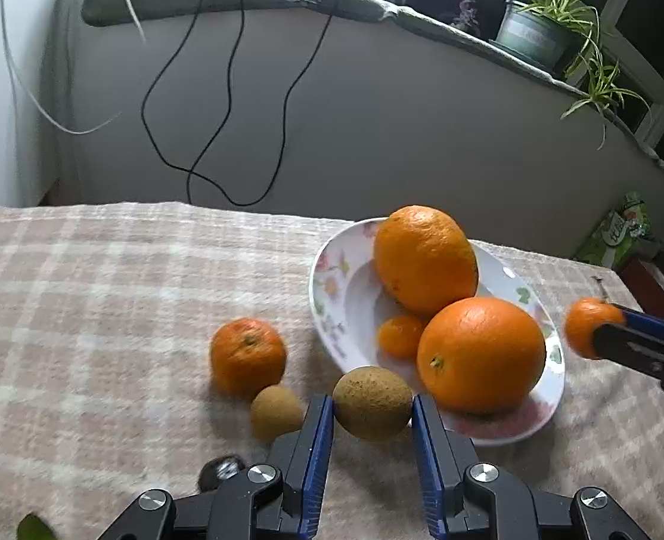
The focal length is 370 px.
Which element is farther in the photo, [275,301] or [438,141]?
[438,141]

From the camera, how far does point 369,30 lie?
1.415ft

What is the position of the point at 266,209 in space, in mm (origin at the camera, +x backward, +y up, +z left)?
(-620, 105, 113)

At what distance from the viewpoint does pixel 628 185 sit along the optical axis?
2.276 ft

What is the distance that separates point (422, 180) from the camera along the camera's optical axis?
63.0cm

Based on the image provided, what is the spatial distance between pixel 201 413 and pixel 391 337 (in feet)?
0.368

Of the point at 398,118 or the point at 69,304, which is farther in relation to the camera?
the point at 398,118

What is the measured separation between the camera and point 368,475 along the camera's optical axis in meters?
0.161

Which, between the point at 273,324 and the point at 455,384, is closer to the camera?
the point at 455,384

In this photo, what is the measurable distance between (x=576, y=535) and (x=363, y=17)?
0.544 m

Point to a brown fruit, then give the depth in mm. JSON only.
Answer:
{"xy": [373, 401], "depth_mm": 109}

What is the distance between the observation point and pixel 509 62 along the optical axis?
1.581ft

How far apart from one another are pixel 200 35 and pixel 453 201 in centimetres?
53.0

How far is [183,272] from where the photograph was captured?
0.228m

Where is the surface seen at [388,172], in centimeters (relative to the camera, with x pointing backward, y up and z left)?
(-60.9, 16.8, -9.3)

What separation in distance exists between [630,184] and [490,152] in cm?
47.7

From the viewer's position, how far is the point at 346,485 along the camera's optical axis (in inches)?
6.08

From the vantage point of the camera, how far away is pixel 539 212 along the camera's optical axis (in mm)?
727
